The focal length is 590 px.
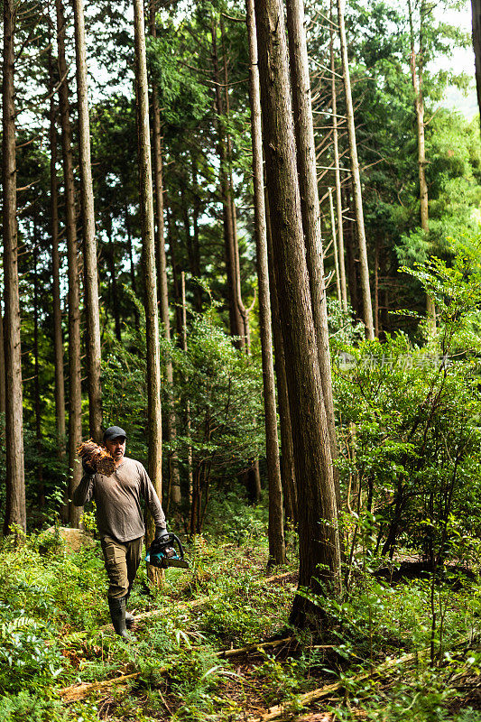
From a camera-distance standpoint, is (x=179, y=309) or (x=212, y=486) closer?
(x=212, y=486)

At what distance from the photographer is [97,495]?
6211 mm

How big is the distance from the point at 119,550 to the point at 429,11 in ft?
83.1

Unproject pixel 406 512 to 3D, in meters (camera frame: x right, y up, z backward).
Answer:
(2.25, -2.04, -8.01)

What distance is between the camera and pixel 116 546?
6.14 meters

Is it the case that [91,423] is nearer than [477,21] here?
No

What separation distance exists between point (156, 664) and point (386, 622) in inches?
77.7

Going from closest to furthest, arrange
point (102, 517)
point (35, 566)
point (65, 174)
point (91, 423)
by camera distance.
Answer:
point (102, 517)
point (35, 566)
point (91, 423)
point (65, 174)

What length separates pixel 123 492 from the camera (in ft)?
20.6

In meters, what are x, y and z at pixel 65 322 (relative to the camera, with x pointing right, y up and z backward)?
(-8.20, 1.80, -27.72)

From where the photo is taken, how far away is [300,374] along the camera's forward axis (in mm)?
5840

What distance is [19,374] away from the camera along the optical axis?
42.9 ft

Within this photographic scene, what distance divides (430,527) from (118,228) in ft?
74.9

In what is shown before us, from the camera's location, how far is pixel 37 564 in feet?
27.0

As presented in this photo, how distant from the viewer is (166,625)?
6.08m

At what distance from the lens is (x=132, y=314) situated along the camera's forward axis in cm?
2758

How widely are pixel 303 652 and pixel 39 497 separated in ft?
55.7

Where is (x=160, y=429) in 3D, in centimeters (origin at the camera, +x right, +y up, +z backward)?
(-120, -102, -883)

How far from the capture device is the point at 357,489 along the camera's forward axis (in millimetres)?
8242

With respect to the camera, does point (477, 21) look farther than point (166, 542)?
No

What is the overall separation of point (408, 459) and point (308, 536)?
8.63 ft

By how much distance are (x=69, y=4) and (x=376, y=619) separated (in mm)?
16079

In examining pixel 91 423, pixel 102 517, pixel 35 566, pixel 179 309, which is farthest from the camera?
pixel 179 309
